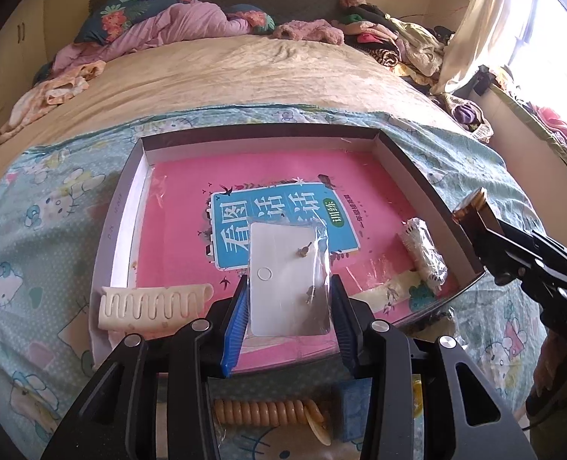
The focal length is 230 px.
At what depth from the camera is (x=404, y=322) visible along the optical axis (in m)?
0.124

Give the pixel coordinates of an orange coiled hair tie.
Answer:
(267, 412)

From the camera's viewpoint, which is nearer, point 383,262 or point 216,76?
point 383,262

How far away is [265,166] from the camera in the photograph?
0.247 metres

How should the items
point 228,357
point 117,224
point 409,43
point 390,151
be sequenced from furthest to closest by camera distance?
point 409,43 > point 390,151 > point 117,224 > point 228,357

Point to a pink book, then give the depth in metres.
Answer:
[365, 193], 0.240 metres

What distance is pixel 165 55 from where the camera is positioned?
644mm

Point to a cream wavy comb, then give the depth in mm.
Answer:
(153,301), 111 mm

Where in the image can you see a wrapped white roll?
[425,256]

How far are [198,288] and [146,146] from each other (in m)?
0.187

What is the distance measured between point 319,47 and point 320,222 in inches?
44.02

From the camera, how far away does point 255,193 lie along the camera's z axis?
220 mm

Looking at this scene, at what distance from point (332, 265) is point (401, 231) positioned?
0.293 ft

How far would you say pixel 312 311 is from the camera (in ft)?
0.355

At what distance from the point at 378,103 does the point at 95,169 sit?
57.5cm

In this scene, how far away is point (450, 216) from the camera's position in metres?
0.191

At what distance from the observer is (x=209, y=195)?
0.212 metres

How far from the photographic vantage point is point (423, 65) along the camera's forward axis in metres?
1.096

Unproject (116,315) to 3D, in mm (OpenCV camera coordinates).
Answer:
(-93, 48, 99)

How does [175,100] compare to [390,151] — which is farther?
[175,100]

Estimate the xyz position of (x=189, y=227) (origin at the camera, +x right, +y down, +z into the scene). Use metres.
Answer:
(-0.081, -0.002, 0.188)

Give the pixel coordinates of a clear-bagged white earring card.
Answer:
(286, 276)
